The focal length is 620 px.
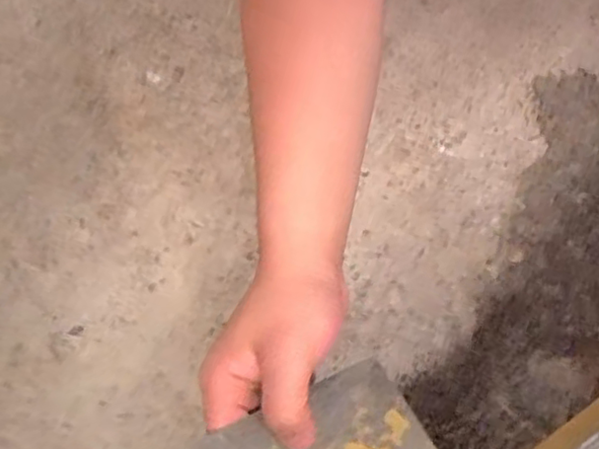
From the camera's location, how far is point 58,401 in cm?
67.7

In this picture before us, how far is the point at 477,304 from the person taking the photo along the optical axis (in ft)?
2.04

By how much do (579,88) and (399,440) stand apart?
458 mm

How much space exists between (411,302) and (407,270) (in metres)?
0.03

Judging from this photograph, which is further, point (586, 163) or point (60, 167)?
point (60, 167)

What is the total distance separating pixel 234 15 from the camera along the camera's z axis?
70.4 centimetres

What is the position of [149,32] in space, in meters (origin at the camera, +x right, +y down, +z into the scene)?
(-0.165, -0.218, 0.712)

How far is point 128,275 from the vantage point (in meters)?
0.67

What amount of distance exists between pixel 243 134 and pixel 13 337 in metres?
0.30

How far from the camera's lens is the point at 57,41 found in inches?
28.38

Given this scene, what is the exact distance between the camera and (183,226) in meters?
0.67

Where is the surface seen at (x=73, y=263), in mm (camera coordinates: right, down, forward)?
(-222, 35, 679)

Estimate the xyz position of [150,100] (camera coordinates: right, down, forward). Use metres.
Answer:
(-0.158, -0.138, 0.698)

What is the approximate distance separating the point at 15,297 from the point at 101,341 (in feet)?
0.38

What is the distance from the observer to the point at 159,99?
2.286 feet

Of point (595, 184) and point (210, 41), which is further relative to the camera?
point (210, 41)

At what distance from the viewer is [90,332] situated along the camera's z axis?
0.66 metres

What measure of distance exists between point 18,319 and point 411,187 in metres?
0.42

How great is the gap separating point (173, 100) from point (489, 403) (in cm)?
45.6

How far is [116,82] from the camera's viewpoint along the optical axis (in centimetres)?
70.5
